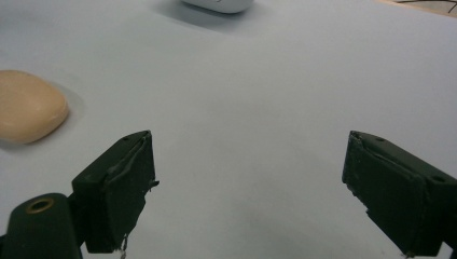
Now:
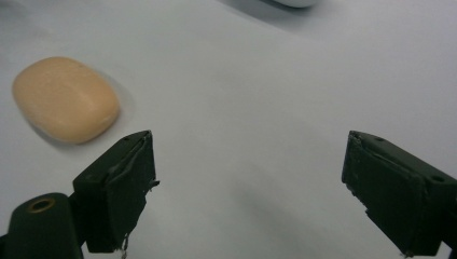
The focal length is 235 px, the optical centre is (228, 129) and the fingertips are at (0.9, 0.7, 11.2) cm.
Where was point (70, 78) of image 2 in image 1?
[17, 85]
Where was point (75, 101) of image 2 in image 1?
[22, 104]
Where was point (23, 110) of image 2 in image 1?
out of view
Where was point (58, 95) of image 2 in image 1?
[4, 100]
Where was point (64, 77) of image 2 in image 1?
[11, 84]
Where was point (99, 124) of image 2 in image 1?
[46, 123]
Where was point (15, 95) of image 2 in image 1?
out of view
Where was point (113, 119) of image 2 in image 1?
[63, 119]
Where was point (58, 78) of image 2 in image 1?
[5, 85]
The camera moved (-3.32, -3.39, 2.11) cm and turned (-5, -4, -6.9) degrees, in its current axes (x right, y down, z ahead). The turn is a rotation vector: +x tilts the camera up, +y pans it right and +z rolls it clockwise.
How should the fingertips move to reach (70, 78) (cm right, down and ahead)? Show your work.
Match in image 1: (17, 85)
Lens distortion: small
With the camera's turn undone = (17, 85) rotated by (5, 4, 6.9) degrees = (48, 43)
Disparity in y = 43 − 78 = -35 px
Pixels from centre = 43 − 129 = -86 px
Depth = (focal length × move down − pixels from centre × move ahead) / disparity = (235 × (-3.39) − (-86) × 2.11) / (-35) = (-796.65 − (-181.46)) / (-35) = -615.19 / (-35) = 17.6 cm
Right of the camera = (x − centre x) × depth / focal length = (70 − 228) × 17.6 / 235 = -11.8 cm
Down from the camera = (y − centre y) × depth / focal length = (78 − 129) × 17.6 / 235 = -3.8 cm
From the fingertips = (right, down, depth) − fingertips = (-11.8, -3.8, 17.6) − (0.9, 0.7, 11.2) = (-12.7, -4.5, 6.4) cm
Between the fingers? no
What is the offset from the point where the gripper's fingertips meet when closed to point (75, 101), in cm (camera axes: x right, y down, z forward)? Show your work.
Match in image 1: (22, 104)
Lens distortion: small
With the camera's turn undone = (22, 104) rotated by (5, 4, 6.9) degrees = (52, 62)
Disparity in y = 62 − 101 = -39 px
Pixels from centre = 62 − 129 = -67 px
Depth = (focal length × move down − pixels from centre × move ahead) / disparity = (235 × (-3.39) − (-67) × 2.11) / (-39) = (-796.65 − (-141.37)) / (-39) = -655.28 / (-39) = 16.8 cm
Right of the camera = (x − centre x) × depth / focal length = (75 − 228) × 16.8 / 235 = -10.9 cm
Down from the camera = (y − centre y) × depth / focal length = (101 − 129) × 16.8 / 235 = -2.0 cm
From the fingertips = (right, down, depth) − fingertips = (-10.9, -2.0, 16.8) − (0.9, 0.7, 11.2) = (-11.8, -2.7, 5.6) cm
Between the fingers? no
